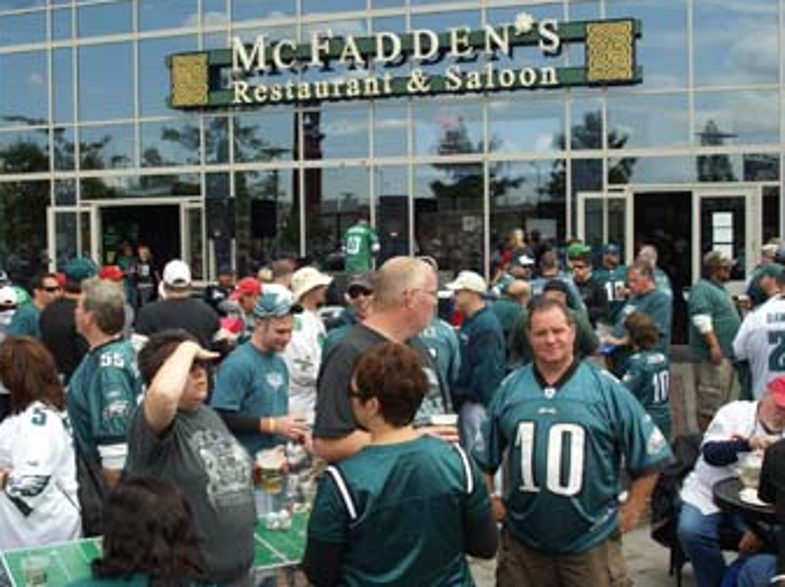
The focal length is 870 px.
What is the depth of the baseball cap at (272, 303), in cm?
415.0
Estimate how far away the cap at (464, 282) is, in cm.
560.0
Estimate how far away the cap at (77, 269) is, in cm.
545.0
